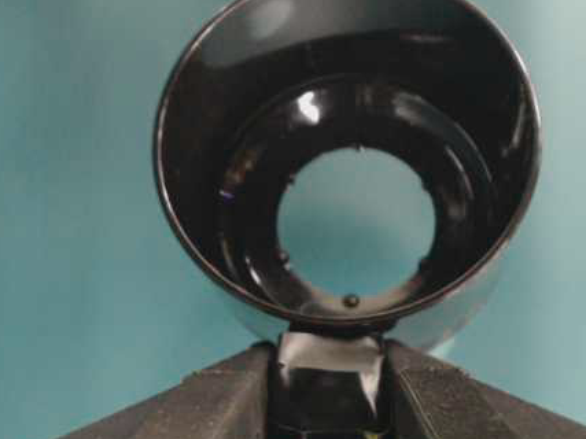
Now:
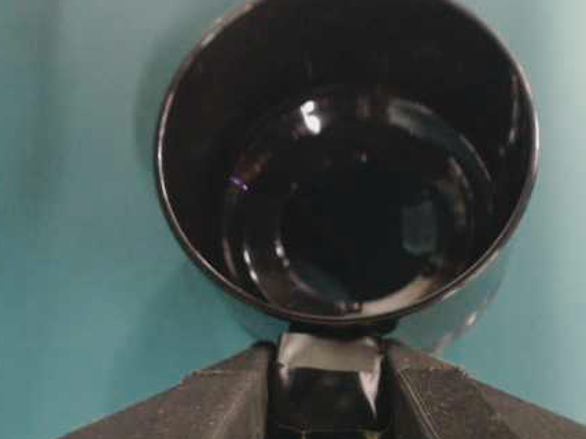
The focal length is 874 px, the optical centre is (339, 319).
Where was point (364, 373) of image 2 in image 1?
moved
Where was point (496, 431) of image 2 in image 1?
on the gripper
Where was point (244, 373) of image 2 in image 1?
on the gripper
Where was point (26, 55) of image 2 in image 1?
out of view
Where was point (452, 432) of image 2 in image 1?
on the gripper
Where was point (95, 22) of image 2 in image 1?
out of view
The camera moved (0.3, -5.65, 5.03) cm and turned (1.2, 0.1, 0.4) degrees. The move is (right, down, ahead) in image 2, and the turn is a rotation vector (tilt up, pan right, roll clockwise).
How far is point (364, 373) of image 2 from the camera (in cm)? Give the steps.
Match in image 1: it moved, so can't triangulate
Depth by eye ≈ 13.4 cm
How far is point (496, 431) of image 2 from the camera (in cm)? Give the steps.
Match in image 1: it moves with the camera, so can't triangulate
Depth by eye ≈ 10.6 cm
